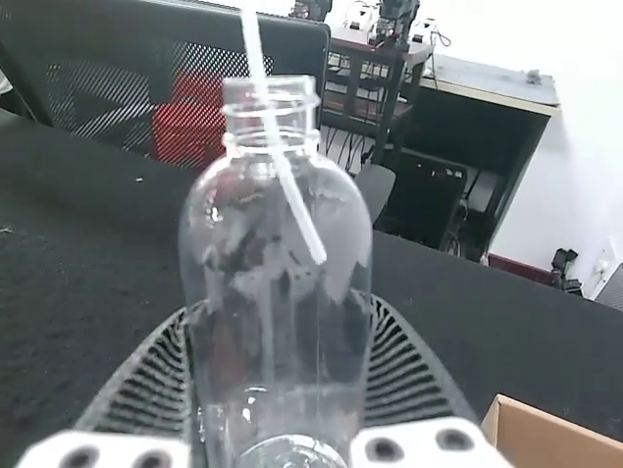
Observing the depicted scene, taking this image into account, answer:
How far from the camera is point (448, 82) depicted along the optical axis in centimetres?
143.5

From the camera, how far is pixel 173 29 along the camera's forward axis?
0.52 metres

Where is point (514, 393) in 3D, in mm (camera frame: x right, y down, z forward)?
(143, 113, 318)

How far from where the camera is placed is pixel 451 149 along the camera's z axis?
1.62 m

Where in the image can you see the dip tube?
(283, 165)

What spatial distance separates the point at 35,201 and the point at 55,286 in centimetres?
13.4

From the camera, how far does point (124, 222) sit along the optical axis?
42.2 cm

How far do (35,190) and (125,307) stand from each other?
0.20 m

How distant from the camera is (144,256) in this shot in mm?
384

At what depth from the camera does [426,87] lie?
5.052ft

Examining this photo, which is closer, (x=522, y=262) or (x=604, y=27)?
(x=604, y=27)

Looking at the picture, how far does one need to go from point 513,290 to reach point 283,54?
1.138 ft

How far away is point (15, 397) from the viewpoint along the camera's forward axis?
267mm

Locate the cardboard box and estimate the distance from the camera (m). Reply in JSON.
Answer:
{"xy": [556, 441], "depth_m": 0.219}

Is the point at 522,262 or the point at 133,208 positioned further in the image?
the point at 522,262

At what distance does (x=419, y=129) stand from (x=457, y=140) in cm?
14.2

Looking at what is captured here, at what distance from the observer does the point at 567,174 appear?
1.49 metres

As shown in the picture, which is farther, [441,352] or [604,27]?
[604,27]

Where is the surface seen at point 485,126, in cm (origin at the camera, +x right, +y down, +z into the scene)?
(60.1, -37.4, 154.8)
